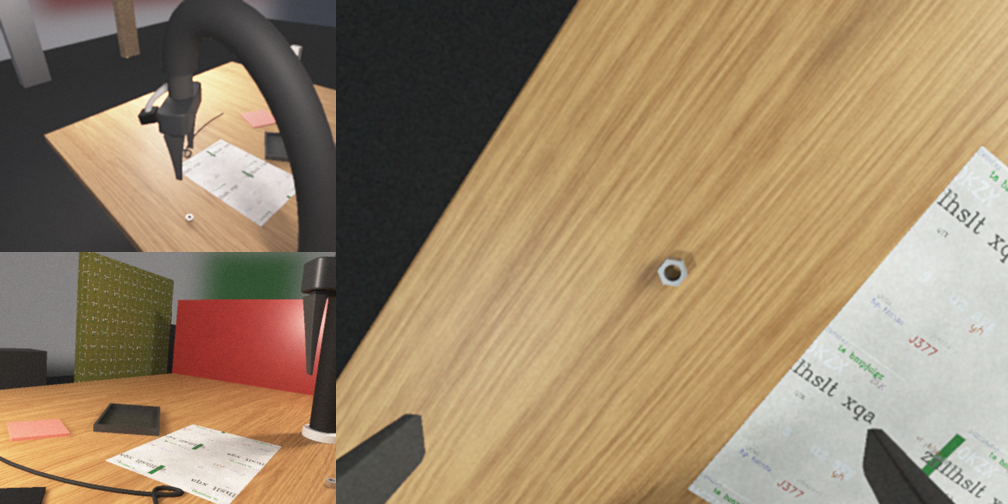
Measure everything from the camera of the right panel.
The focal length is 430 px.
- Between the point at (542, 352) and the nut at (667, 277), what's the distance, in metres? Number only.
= 0.100
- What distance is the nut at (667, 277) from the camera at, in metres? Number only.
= 0.267
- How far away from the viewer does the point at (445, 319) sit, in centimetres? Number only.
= 28.9
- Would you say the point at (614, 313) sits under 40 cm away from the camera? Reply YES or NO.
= YES
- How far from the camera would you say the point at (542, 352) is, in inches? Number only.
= 11.4
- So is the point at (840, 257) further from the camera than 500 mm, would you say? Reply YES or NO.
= NO
